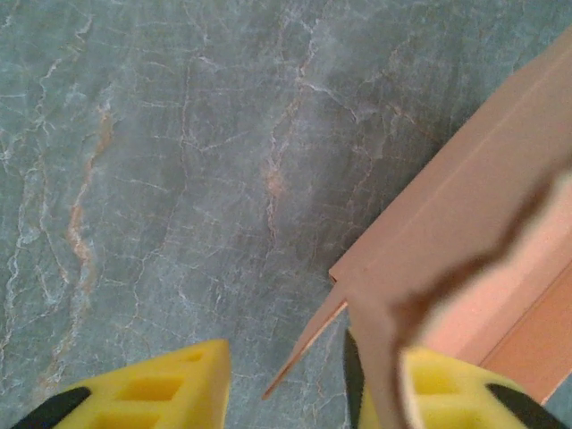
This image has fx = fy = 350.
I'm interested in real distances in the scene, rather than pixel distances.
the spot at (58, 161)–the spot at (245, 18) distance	0.14 metres.
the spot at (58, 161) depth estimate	0.20 metres.
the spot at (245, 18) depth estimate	0.21 metres.
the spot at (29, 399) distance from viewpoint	0.18 metres.
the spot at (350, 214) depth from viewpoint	0.20 metres.
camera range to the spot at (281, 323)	0.19 metres.
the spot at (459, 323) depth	0.19 metres.
